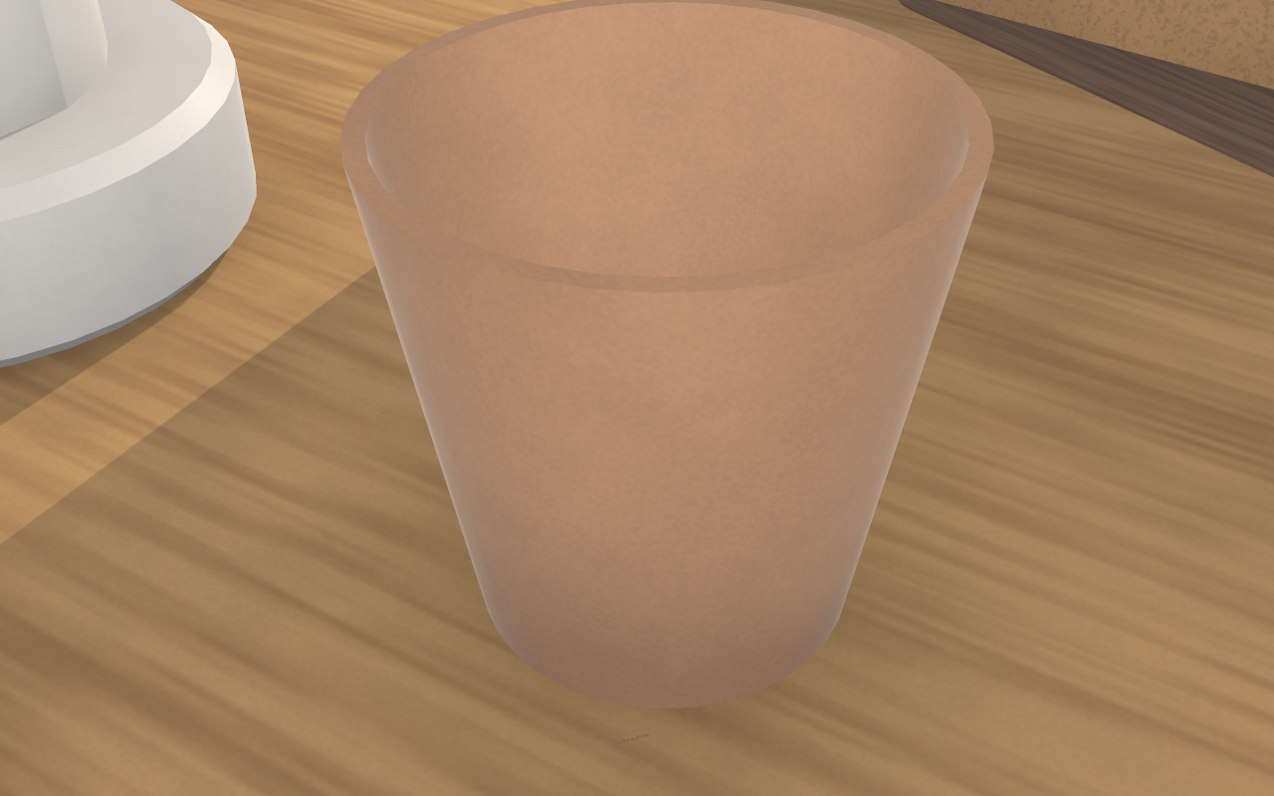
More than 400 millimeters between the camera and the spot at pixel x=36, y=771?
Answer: no
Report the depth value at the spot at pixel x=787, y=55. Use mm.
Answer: 214 millimeters
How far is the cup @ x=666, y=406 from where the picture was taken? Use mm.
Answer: 166 millimeters
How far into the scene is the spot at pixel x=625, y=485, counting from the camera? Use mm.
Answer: 176 millimeters
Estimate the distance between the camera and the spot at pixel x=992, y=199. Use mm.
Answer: 324 millimeters
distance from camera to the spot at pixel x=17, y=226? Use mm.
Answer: 260 millimeters
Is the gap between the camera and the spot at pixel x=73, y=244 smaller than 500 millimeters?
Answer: yes
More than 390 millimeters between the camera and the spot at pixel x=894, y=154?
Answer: no
